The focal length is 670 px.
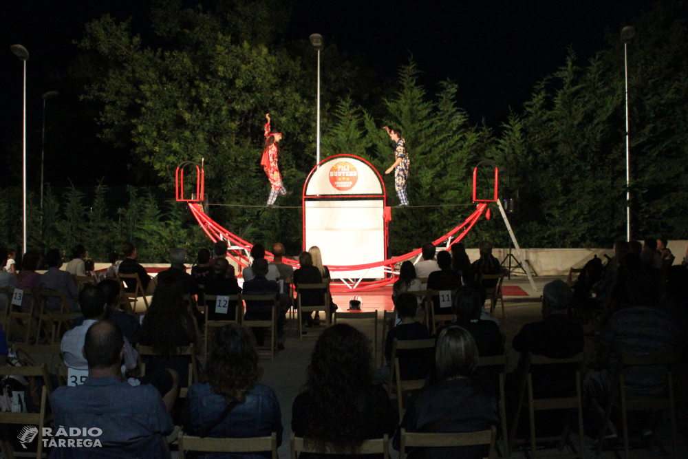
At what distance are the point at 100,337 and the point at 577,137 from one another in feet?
54.1

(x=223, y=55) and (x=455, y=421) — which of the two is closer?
(x=455, y=421)

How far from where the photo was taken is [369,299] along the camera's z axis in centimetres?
1194

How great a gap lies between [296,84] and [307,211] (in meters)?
8.57

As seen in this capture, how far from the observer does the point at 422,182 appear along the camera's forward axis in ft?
59.6

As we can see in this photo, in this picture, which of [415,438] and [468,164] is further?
[468,164]

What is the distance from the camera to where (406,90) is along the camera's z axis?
749 inches

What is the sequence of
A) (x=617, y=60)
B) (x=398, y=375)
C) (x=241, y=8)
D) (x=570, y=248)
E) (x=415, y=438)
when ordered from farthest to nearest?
(x=617, y=60) > (x=241, y=8) > (x=570, y=248) > (x=398, y=375) > (x=415, y=438)

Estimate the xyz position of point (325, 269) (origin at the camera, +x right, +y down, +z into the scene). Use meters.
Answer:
(-0.25, 0.55, 9.32)

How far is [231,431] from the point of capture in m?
2.96

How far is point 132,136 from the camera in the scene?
2189 cm

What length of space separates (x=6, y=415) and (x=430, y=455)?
2.16 meters

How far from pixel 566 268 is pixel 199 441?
1575 centimetres

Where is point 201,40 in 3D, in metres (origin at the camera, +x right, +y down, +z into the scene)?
(-4.33, -5.76, 20.50)

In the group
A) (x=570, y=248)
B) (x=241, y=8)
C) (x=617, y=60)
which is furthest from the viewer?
(x=617, y=60)

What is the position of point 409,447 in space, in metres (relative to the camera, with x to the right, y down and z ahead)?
(0.34, 1.14, 3.53)

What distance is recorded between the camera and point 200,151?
19.4 meters

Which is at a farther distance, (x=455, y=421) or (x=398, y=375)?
(x=398, y=375)

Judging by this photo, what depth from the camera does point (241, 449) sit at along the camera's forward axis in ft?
8.82

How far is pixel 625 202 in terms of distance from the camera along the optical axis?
681 inches

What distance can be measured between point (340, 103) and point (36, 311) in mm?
15804

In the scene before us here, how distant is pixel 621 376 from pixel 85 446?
2.90 metres

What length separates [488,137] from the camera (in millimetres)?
21797
